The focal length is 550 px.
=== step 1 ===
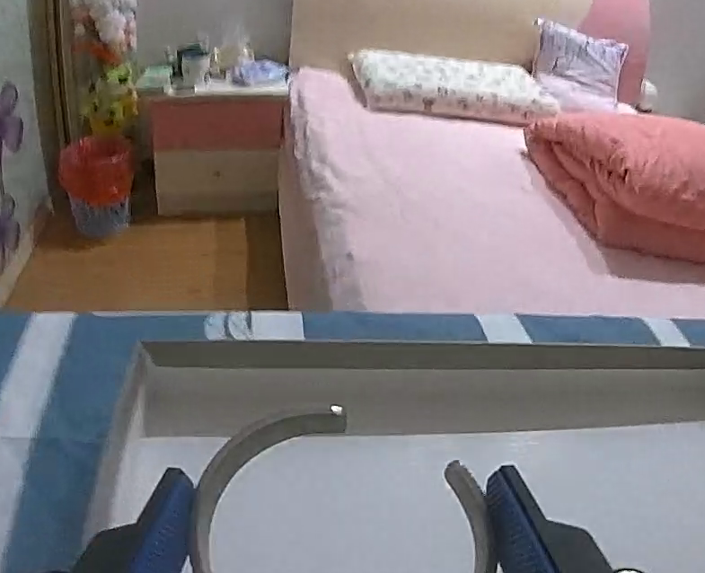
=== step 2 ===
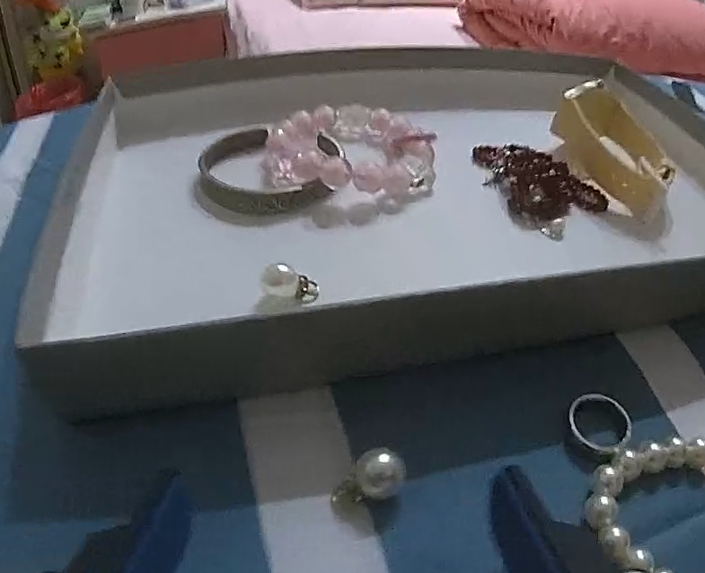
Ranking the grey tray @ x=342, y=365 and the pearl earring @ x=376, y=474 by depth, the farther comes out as the grey tray.
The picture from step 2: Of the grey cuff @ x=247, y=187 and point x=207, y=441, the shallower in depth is point x=207, y=441.
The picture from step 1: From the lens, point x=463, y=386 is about 25 centimetres away.
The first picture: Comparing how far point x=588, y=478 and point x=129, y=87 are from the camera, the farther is point x=129, y=87.
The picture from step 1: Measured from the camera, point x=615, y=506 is 21 centimetres away.
